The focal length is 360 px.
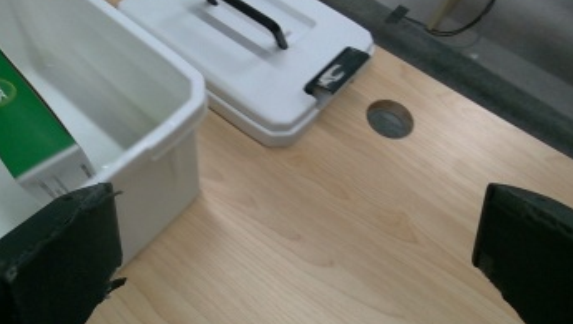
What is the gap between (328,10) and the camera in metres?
0.40

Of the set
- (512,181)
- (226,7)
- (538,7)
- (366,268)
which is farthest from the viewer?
(538,7)

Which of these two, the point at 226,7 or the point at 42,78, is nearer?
the point at 42,78

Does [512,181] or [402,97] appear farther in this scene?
[402,97]

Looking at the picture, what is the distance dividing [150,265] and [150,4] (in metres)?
0.27

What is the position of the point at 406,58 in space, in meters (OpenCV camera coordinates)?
(0.439, -0.379, 1.368)

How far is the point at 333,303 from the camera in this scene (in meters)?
0.27

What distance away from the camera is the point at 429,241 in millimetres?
312

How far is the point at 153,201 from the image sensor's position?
23.3cm

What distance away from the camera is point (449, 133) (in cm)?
37.6

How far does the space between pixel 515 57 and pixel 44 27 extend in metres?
1.62

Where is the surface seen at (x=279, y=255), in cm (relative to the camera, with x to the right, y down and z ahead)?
(-0.6, 7.4, 28.7)

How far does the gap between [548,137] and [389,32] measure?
66.6cm

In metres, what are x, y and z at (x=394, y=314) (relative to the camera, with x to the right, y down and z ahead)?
(0.082, 0.117, 0.276)

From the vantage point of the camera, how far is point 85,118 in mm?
320

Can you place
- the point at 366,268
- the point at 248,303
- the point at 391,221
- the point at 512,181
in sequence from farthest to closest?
the point at 512,181 > the point at 391,221 > the point at 366,268 > the point at 248,303

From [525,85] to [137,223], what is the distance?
1.55m

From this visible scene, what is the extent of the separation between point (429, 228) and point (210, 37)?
273 mm

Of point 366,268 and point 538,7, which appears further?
point 538,7

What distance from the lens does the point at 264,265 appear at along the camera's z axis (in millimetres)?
281

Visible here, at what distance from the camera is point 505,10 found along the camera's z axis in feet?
5.29

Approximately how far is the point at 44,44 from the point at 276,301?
312 mm

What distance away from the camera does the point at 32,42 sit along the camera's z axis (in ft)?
1.06
